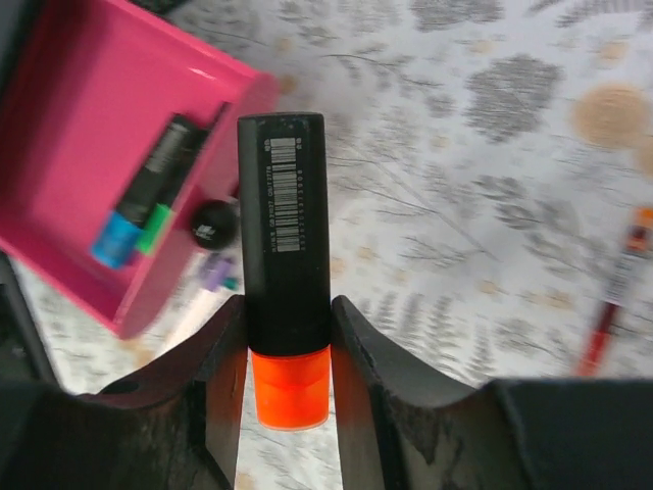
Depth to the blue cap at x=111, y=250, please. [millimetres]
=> Roughly 279 millimetres.
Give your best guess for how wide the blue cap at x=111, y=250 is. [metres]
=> Roughly 0.024 metres.
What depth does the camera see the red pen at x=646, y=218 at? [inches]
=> Roughly 10.1 inches.
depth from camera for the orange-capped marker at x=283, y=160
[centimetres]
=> Roughly 12.1 centimetres.
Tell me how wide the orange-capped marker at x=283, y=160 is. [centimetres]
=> Roughly 2.5 centimetres.
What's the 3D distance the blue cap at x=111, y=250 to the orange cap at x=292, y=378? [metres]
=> Roughly 0.185 metres.
